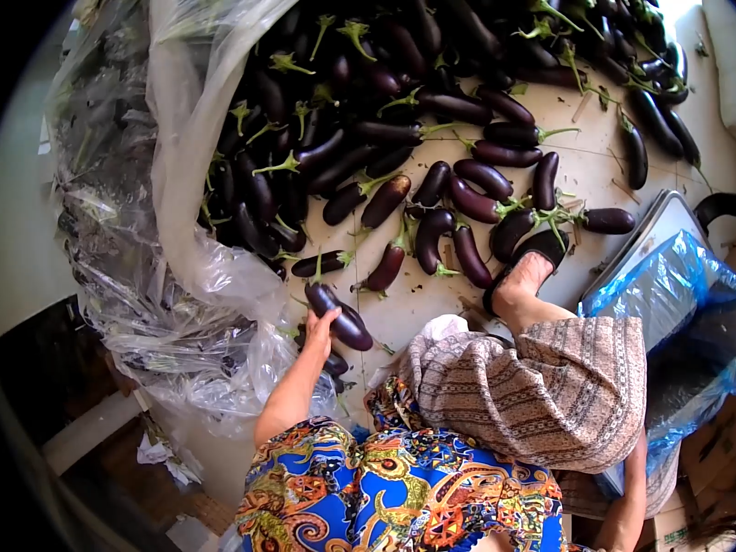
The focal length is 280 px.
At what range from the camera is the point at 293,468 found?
216mm

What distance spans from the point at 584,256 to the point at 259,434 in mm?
712

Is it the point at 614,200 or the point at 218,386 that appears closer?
the point at 614,200

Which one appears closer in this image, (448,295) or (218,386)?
(448,295)

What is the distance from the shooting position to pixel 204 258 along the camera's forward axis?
18.76 inches

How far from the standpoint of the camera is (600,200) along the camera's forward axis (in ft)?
1.42

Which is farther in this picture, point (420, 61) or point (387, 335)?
point (387, 335)

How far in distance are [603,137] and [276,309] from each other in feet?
3.12

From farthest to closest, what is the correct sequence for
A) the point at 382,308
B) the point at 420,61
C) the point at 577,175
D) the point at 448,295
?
1. the point at 382,308
2. the point at 448,295
3. the point at 577,175
4. the point at 420,61

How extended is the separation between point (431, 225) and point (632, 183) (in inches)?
18.66

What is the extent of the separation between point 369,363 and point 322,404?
206mm

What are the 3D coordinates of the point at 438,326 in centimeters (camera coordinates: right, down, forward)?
(13.2, 9.6, 51.6)

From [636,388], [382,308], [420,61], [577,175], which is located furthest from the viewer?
[382,308]

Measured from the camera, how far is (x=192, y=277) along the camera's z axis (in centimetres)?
48.6

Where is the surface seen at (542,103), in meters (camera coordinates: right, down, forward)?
(0.357, -0.373, 0.431)

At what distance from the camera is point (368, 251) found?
677mm

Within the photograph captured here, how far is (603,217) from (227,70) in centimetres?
65.5

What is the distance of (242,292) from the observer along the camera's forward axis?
1.960ft

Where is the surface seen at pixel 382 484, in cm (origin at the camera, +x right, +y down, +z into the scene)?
(0.7, 18.9, 20.6)

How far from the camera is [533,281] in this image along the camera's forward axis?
0.48m

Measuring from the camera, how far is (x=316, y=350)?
0.56 m

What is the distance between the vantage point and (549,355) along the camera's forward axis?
0.24 m

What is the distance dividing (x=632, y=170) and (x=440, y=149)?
44.1cm
